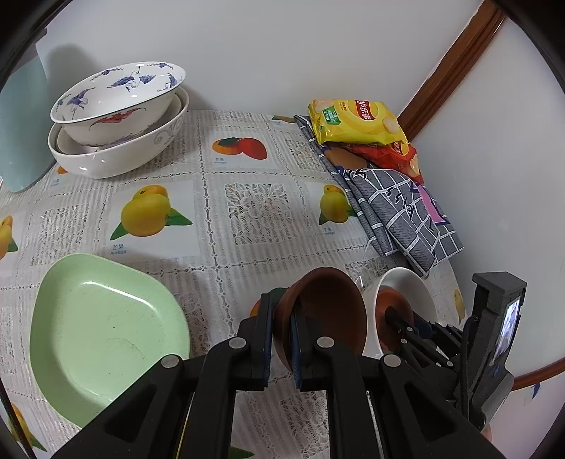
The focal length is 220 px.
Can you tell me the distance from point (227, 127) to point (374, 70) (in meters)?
0.366

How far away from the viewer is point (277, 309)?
0.106 meters

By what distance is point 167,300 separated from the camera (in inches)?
5.49

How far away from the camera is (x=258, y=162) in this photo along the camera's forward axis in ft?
0.964

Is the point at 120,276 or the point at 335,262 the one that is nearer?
the point at 120,276

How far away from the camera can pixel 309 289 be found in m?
0.124

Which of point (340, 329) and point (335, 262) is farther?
point (335, 262)

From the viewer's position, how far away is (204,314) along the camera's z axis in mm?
179

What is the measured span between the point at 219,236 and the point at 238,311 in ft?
0.261

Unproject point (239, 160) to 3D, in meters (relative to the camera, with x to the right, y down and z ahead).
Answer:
(-0.055, -0.119, 0.283)

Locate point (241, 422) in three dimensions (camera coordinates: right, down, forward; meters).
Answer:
(-0.034, 0.157, 0.143)

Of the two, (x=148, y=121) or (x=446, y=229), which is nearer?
(x=148, y=121)

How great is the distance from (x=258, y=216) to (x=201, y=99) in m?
0.264

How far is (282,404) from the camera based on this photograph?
0.163 meters

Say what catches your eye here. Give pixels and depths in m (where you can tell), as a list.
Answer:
- dark brown dish (328, 311): 0.127 m
- green plate (99, 332)
- white plate (417, 286): 0.223 m

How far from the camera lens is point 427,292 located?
0.219 meters

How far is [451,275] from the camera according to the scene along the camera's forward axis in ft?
1.174

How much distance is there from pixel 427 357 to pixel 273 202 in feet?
0.790
